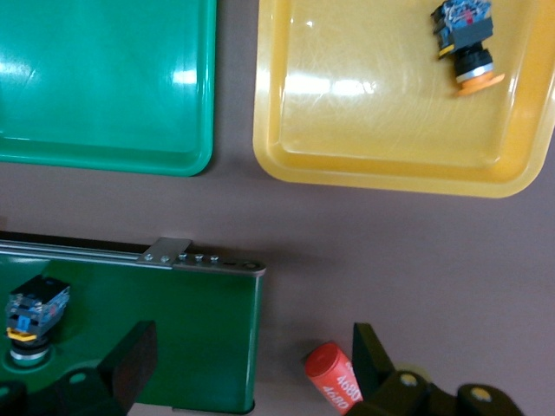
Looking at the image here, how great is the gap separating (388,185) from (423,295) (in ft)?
0.461

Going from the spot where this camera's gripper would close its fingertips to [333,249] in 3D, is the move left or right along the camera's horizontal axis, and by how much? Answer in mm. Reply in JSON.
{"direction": "right", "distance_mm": 68}

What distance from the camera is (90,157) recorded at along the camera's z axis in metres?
0.324

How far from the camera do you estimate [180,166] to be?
1.051 feet

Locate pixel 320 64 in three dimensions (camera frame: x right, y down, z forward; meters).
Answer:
(0.038, -0.136, 0.313)

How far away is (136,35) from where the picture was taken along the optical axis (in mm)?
311

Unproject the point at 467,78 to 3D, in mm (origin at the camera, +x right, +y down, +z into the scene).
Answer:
(165, -115, 291)

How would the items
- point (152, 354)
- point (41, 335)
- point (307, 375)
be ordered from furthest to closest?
1. point (307, 375)
2. point (41, 335)
3. point (152, 354)

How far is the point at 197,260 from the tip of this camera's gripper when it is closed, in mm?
156

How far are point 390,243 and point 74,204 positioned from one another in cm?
34.0

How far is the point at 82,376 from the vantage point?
106 millimetres

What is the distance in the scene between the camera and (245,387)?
329 millimetres

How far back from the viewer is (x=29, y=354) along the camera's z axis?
0.300 metres

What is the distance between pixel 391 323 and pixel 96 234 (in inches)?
13.45

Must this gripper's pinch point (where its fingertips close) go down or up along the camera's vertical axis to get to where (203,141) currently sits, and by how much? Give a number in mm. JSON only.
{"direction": "up", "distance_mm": 123}

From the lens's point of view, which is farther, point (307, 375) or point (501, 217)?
point (307, 375)

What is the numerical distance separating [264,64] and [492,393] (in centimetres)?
27.7

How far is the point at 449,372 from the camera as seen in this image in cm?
39.1

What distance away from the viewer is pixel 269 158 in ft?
1.014

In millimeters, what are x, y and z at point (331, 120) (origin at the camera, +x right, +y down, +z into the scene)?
(50, -87, 324)

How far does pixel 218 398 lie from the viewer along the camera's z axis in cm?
32.9

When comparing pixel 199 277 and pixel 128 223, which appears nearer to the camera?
pixel 199 277

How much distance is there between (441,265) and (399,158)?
127mm

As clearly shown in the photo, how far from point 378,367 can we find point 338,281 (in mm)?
256

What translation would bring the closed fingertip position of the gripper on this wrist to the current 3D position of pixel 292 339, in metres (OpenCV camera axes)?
(0.026, 0.091, 0.225)

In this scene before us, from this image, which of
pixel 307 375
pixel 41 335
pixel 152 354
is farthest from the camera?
pixel 307 375

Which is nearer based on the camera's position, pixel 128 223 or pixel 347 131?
pixel 347 131
